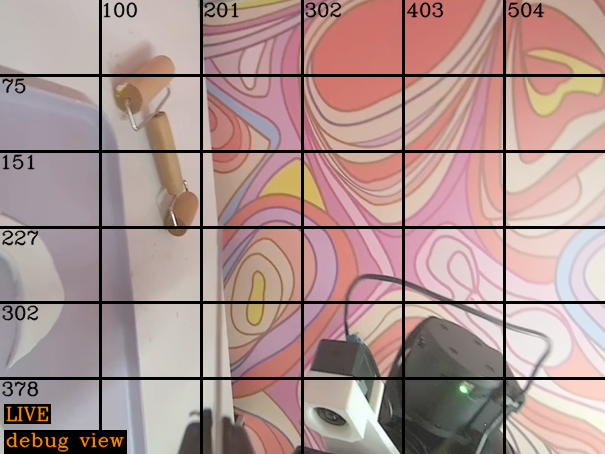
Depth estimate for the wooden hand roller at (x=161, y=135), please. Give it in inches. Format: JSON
{"estimate_in": 17.2}
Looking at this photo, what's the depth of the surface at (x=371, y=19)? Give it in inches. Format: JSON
{"estimate_in": 27.9}
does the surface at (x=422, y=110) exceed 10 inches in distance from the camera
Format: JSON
{"estimate": true}
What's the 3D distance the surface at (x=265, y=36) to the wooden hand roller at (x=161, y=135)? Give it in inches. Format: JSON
{"estimate_in": 14.5}
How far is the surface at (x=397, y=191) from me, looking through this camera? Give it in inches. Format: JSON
{"estimate_in": 28.5}
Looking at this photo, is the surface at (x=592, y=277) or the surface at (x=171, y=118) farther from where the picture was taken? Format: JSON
{"estimate": "surface at (x=592, y=277)"}
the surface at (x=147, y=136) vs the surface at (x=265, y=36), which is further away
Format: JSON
{"estimate": "surface at (x=265, y=36)"}
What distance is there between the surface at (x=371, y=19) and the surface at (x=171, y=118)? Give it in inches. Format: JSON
{"estimate_in": 15.1}
